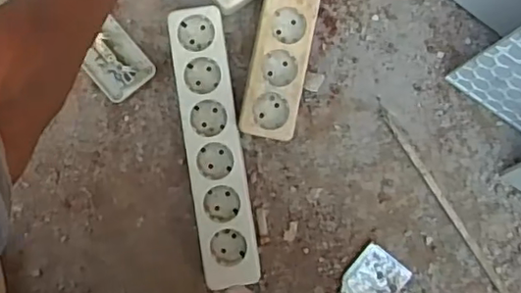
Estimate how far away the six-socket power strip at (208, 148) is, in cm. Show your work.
Edges: (192, 8), (234, 286)
True span ≈ 29.4 cm
Span in pixels = √((234 - 192)² + (286 - 8)²) = 281 px
Focal length ≈ 580 px
Depth = focal length × true span / span in pixels = 580 × 29.4 / 281 = 60.7 cm
